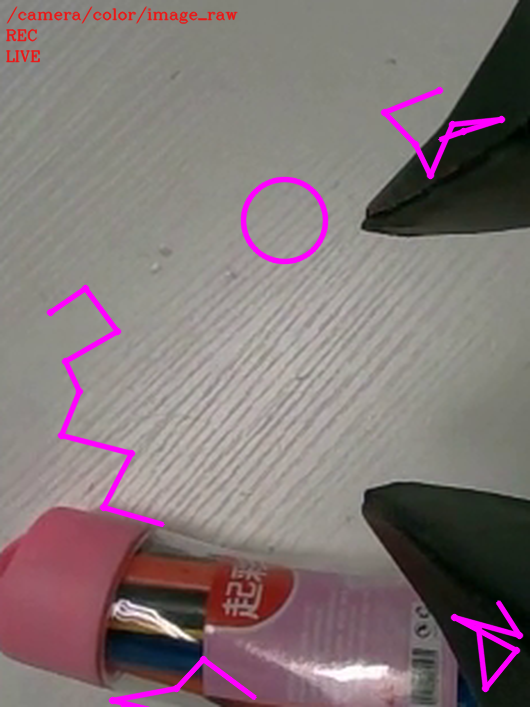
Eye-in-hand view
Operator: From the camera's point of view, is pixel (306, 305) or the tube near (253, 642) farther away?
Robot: pixel (306, 305)
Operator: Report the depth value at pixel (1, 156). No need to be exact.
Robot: 29 cm
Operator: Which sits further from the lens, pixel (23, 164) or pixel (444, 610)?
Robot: pixel (23, 164)
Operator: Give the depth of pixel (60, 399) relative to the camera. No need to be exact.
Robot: 27 cm
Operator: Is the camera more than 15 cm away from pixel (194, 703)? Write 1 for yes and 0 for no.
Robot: 1
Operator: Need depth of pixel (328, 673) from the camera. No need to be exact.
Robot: 21 cm
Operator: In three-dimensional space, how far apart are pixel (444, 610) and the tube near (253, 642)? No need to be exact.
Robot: 12 cm
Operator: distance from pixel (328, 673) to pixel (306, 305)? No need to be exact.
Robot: 10 cm
